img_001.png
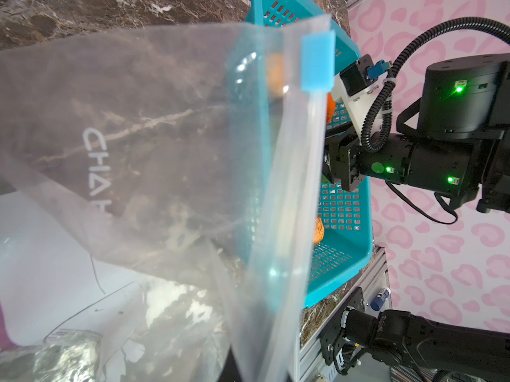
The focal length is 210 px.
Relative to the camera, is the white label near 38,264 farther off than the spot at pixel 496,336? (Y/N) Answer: N
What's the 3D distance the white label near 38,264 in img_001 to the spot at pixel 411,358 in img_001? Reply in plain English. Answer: Measured in 3D, the distance from the white label near 38,264 in img_001 to the spot at pixel 411,358 in img_001 is 0.539 m.
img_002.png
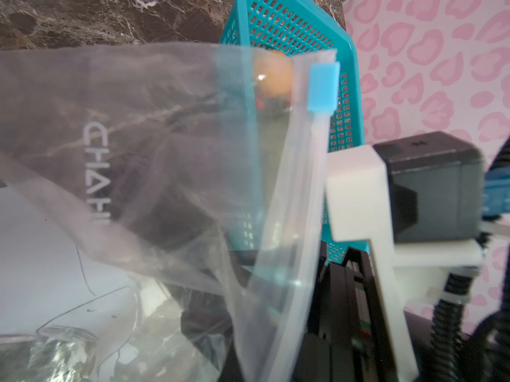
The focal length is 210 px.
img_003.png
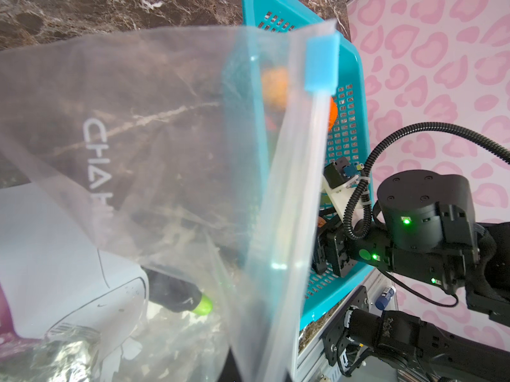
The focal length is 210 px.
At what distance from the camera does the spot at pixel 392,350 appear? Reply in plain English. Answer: Relative to the camera, the spot at pixel 392,350 sits at a depth of 0.388 m.
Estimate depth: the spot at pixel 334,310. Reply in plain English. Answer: The z-distance from the camera to the spot at pixel 334,310 is 0.467 m.
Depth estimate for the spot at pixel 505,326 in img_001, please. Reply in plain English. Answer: The distance between the lens and the spot at pixel 505,326 in img_001 is 0.562 m.
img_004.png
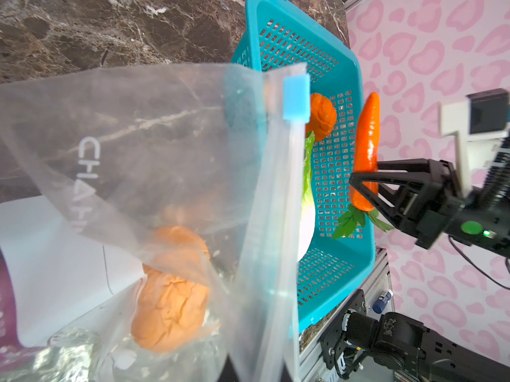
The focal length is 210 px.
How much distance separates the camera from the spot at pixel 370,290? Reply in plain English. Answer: The spot at pixel 370,290 sits 0.618 m from the camera.
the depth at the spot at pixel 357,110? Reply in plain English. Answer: The camera depth at the spot at pixel 357,110 is 0.381 m.
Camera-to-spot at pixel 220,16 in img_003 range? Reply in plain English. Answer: The distance between the lens and the spot at pixel 220,16 in img_003 is 0.315 m.
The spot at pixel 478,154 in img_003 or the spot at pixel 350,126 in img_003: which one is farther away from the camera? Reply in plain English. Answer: Comparing the spot at pixel 350,126 in img_003 and the spot at pixel 478,154 in img_003, the more distant object is the spot at pixel 478,154 in img_003.
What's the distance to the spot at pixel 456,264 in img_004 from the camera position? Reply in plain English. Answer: The spot at pixel 456,264 in img_004 is at a depth of 0.598 m.
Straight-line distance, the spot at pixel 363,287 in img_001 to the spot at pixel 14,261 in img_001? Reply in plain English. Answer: A string stretched from the spot at pixel 363,287 in img_001 to the spot at pixel 14,261 in img_001 would measure 0.690 m.
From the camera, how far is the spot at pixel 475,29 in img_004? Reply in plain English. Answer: The camera sees the spot at pixel 475,29 in img_004 at a depth of 0.486 m.
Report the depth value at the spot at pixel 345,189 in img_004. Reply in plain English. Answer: Seen from the camera, the spot at pixel 345,189 in img_004 lies at a depth of 0.403 m.
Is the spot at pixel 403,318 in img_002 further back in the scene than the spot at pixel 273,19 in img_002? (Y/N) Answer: N
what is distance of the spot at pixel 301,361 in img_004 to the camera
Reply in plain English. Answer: Looking through the camera, the spot at pixel 301,361 in img_004 is about 0.398 m away.
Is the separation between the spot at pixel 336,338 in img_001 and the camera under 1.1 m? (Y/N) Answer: Y
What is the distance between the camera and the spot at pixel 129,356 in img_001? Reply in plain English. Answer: The distance between the lens and the spot at pixel 129,356 in img_001 is 0.069 m.
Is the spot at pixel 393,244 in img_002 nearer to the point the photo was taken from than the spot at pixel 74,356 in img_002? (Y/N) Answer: Y
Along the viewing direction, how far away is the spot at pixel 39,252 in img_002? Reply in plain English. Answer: The spot at pixel 39,252 in img_002 is at a depth of 0.181 m.
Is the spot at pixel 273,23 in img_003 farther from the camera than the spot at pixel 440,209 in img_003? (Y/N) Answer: Y
